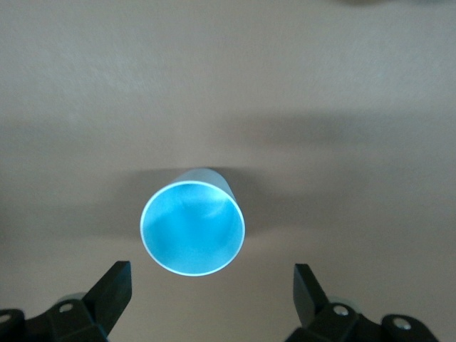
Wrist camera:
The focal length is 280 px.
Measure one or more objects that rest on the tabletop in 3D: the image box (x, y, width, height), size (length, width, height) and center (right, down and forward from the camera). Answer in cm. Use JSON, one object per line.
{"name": "blue plastic cup", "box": [140, 168, 105, 108], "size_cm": [7.8, 7.7, 7.7], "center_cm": [-2.8, 3.6, 24.7]}

